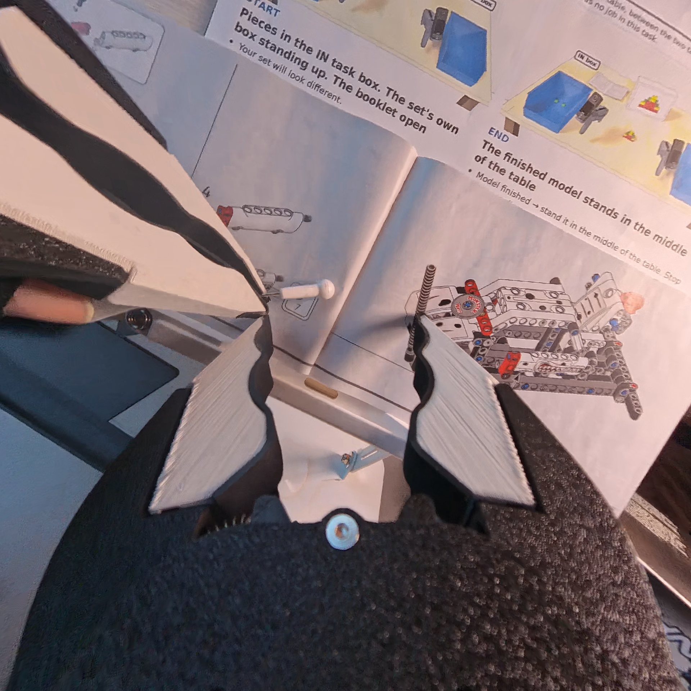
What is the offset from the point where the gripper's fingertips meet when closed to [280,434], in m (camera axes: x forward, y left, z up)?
(0.156, 0.069, -0.109)

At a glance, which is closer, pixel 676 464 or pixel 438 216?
pixel 438 216

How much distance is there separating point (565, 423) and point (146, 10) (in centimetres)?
30.3

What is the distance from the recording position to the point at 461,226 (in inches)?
5.88

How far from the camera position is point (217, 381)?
92 millimetres

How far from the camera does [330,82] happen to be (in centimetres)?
14.7

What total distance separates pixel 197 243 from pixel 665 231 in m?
0.222

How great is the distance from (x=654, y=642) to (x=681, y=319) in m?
0.172

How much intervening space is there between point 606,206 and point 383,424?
0.520ft

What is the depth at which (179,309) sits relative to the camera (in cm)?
10.3

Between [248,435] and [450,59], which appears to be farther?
[450,59]

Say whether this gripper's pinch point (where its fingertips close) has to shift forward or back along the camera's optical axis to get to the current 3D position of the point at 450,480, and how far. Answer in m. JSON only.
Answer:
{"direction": "back", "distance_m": 0.088}

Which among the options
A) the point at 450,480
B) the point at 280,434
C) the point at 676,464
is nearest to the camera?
the point at 450,480

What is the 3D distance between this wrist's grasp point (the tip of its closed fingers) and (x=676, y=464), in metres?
3.277

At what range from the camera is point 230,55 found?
14.8 cm

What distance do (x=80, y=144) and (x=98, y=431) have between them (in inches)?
9.87

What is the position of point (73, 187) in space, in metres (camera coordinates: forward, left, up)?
(0.072, 0.067, 0.039)

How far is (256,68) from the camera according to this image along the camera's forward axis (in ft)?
0.487

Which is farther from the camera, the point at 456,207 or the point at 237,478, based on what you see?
the point at 456,207

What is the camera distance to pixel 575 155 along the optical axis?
0.146m

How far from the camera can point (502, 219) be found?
14.8cm

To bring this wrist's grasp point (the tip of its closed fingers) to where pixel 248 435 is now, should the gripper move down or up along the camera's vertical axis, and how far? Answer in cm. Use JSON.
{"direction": "down", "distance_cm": 3.7}

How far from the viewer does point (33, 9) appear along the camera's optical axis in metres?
0.079

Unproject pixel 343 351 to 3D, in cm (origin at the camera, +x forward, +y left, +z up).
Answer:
(15.8, 0.1, -0.3)

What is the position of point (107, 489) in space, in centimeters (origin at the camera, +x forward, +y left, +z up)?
(6.2, 5.1, -3.1)

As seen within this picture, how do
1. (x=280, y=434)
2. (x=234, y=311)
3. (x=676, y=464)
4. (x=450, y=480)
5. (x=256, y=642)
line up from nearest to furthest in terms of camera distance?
(x=256, y=642)
(x=450, y=480)
(x=234, y=311)
(x=280, y=434)
(x=676, y=464)
